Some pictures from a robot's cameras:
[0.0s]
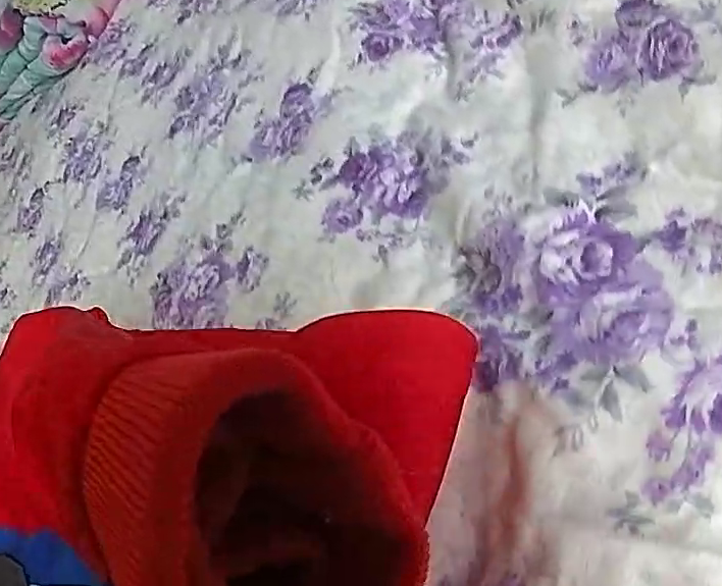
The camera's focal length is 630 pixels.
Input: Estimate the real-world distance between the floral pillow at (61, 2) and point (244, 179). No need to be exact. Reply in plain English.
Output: Between the floral pillow at (61, 2) and point (244, 179), the distance is 17 inches.
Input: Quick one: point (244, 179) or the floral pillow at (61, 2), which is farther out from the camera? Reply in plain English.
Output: Between point (244, 179) and the floral pillow at (61, 2), the one that lies farther from the camera is the floral pillow at (61, 2).
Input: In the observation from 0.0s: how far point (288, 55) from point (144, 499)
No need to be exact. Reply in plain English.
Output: The estimated distance from point (144, 499) to point (288, 55) is 11 inches.
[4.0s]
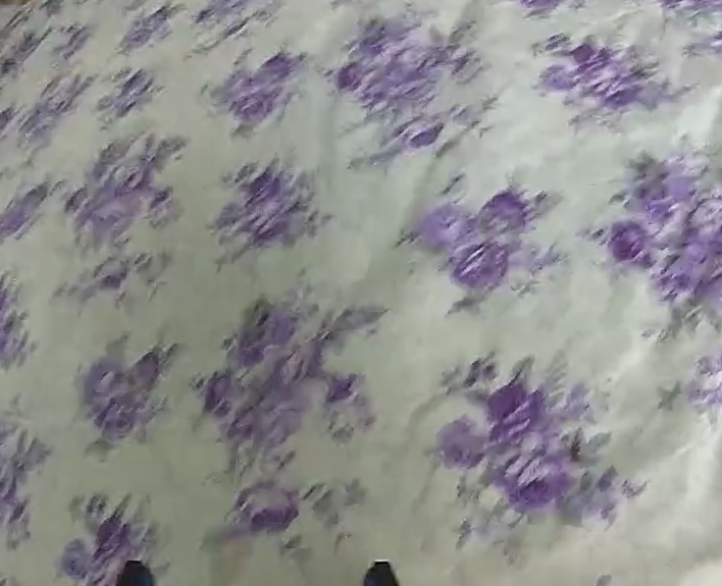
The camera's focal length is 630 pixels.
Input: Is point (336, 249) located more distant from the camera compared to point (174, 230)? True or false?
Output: false
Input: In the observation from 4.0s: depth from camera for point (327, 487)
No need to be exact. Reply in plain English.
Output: The camera sees point (327, 487) at a depth of 8 inches.
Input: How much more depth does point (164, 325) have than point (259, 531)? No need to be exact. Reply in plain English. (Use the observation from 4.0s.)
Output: Taking point (259, 531) as the reference, point (164, 325) is farther away by 3 inches.
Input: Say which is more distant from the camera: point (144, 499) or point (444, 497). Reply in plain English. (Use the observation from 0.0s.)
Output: Of point (144, 499) and point (444, 497), the more distant from the viewpoint is point (444, 497).
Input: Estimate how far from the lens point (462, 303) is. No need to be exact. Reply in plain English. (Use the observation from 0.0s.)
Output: The range from the camera to point (462, 303) is 7 inches.
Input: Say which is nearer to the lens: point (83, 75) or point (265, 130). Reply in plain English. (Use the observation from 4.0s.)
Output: Checking point (83, 75) against point (265, 130), the one with less depth is point (265, 130).
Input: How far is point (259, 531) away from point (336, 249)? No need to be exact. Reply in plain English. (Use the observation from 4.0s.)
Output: A string stretched from point (259, 531) to point (336, 249) would measure 4 inches.
